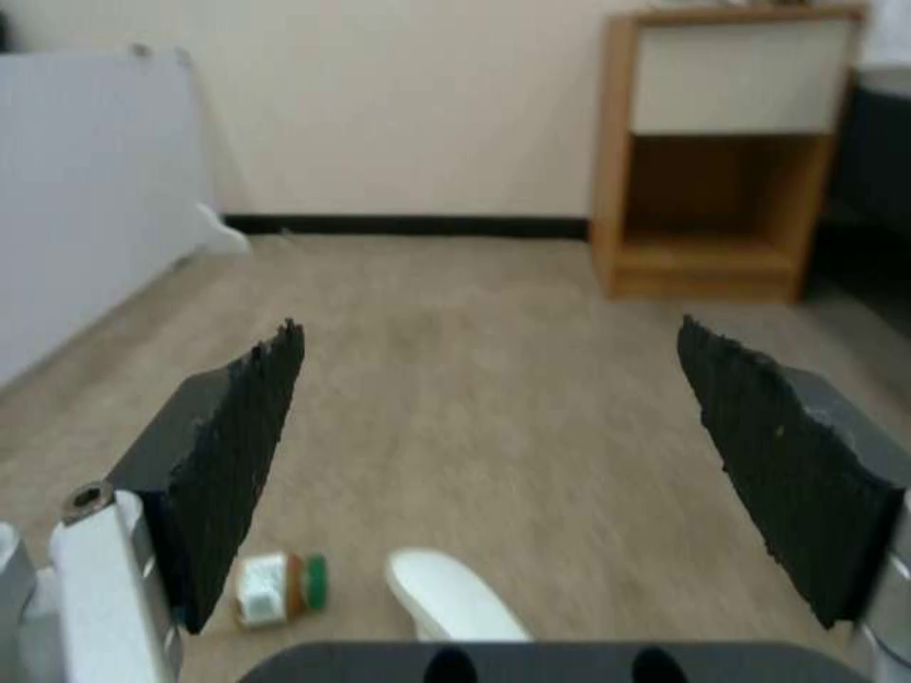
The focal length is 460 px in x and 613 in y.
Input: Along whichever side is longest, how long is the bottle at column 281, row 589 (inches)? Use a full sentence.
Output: Tip to tip, the bottle at column 281, row 589 measures about 4 inches.
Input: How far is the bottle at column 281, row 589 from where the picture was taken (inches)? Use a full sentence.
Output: From the lens, the bottle at column 281, row 589 is about 19 inches away.
